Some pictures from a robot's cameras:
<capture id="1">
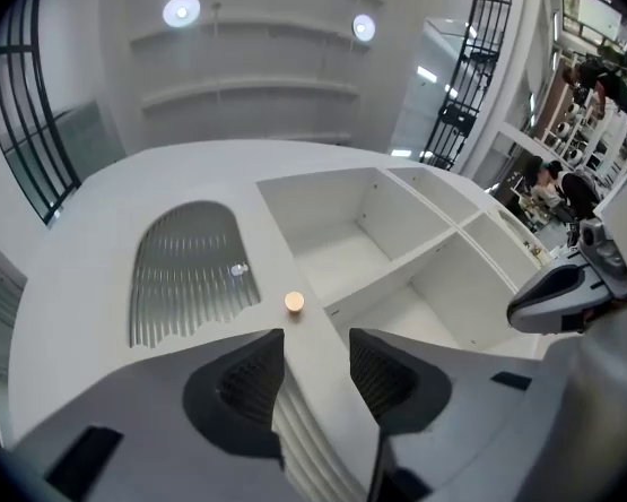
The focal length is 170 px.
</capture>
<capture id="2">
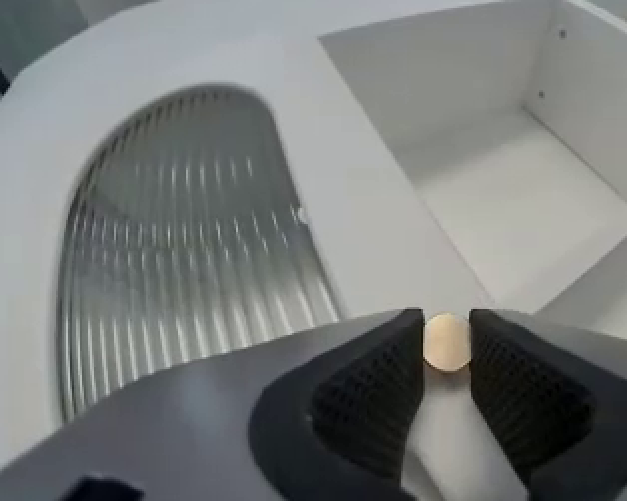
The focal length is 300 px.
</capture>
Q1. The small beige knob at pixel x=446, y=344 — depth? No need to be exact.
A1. 113 millimeters

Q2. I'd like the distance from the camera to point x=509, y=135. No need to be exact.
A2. 420 millimeters

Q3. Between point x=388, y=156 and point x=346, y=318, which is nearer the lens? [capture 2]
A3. point x=346, y=318

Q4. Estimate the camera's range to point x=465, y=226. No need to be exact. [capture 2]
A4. 385 millimeters

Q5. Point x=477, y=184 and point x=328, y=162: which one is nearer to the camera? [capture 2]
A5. point x=328, y=162

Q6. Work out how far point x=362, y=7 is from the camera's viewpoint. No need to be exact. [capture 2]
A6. 792 millimeters

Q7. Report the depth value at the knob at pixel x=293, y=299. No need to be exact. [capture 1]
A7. 168 millimeters

